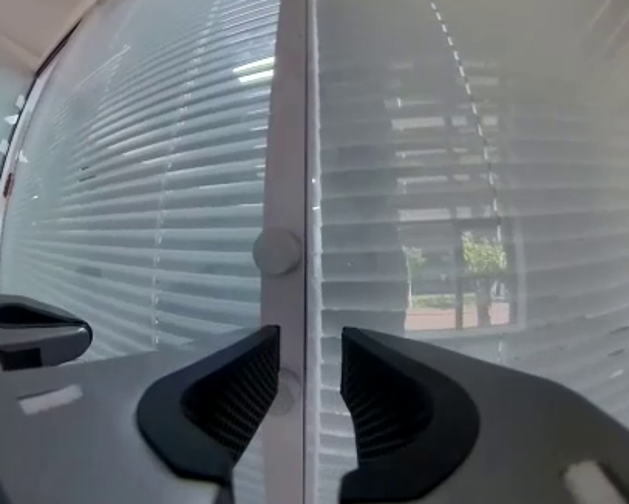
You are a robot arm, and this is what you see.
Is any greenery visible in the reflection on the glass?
Yes, it is.

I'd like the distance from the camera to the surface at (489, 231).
around 14.0 centimetres

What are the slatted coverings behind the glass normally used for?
They are normally used to control the light entering a room and to provide privacy.

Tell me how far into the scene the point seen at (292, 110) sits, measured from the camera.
around 15.6 centimetres

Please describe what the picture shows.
The picture shows a black two-fingered gripper in front of glass panels with pale horizontal blinds, divided by a vertical strip bearing round discs, with a reflection of greenery on the right.

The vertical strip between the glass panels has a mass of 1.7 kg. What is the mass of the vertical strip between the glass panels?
The vertical strip has a mass of 1.7 kg.

